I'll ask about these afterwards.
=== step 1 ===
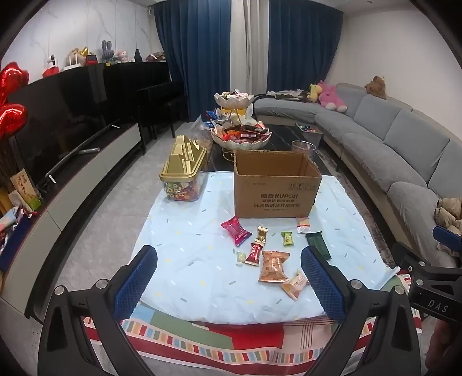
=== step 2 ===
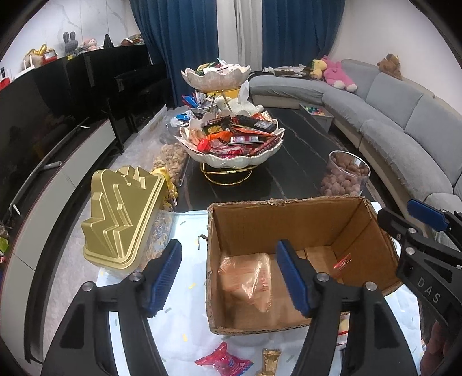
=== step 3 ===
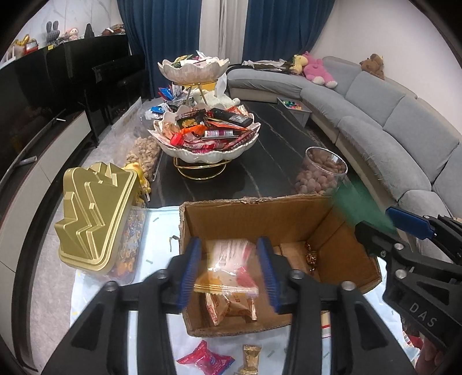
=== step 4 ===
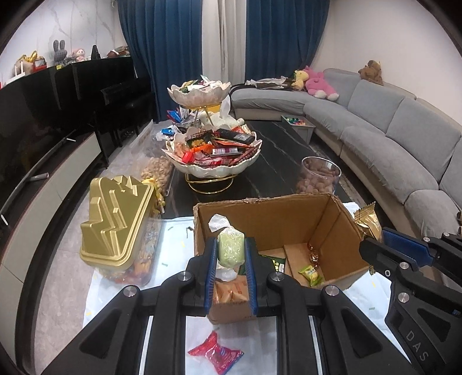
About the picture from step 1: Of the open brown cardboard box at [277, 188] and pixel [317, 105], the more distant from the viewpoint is pixel [317, 105].
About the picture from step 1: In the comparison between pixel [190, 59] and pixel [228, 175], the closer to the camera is pixel [228, 175].
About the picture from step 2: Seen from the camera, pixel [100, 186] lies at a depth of 0.2 m.
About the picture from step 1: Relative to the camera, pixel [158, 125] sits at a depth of 2.2 m.
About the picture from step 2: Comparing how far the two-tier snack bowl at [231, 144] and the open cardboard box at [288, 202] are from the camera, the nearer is the open cardboard box.
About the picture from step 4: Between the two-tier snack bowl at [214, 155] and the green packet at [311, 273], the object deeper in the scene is the two-tier snack bowl.
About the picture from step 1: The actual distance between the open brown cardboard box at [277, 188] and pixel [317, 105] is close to 2.3 m.
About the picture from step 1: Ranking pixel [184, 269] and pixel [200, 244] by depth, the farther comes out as pixel [200, 244].
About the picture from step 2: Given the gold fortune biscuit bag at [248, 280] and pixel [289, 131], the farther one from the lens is pixel [289, 131].
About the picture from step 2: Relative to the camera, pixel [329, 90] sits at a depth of 1.3 m.
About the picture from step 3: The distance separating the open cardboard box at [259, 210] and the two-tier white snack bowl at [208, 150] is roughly 0.2 m.
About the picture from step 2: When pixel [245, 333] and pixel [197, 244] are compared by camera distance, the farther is pixel [197, 244].
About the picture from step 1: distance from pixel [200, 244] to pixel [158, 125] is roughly 2.3 m
